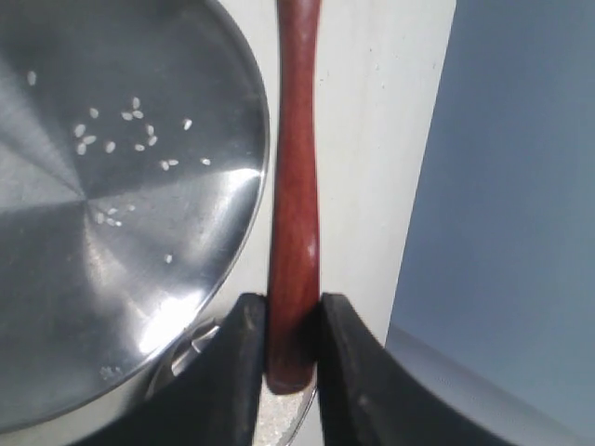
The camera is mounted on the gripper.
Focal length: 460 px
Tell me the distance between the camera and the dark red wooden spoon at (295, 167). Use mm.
110

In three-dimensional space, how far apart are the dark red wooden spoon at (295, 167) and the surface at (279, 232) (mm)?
16

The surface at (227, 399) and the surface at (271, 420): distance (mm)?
277

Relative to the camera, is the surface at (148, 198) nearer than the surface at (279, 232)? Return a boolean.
False

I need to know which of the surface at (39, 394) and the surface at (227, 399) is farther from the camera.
surface at (39, 394)

